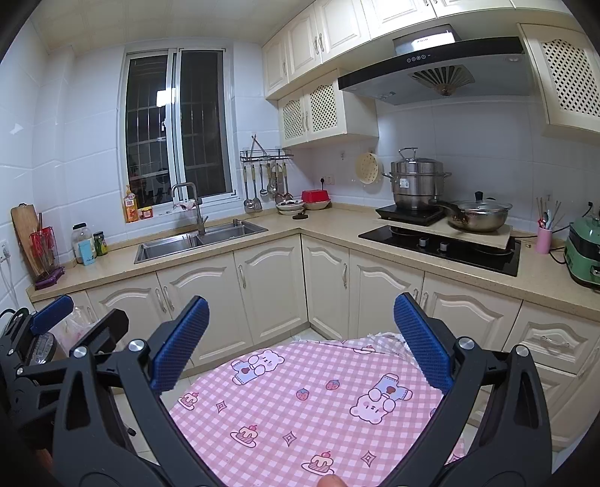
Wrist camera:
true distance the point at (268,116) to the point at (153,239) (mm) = 1350
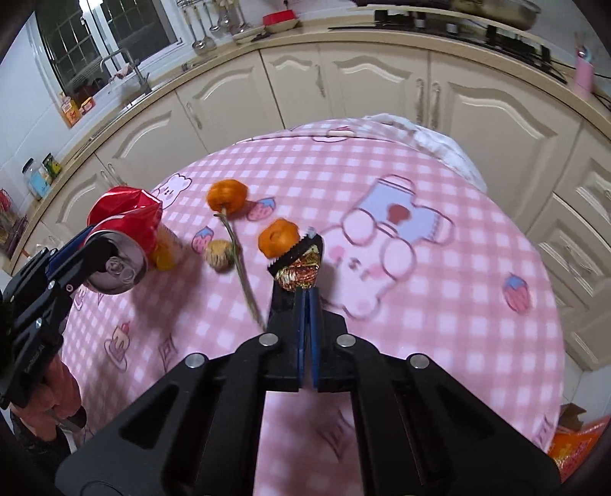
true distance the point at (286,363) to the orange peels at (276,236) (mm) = 120
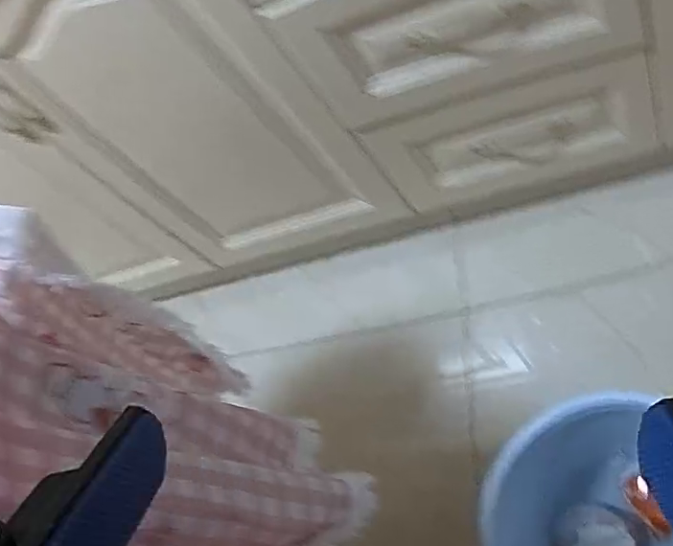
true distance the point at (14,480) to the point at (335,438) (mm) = 750
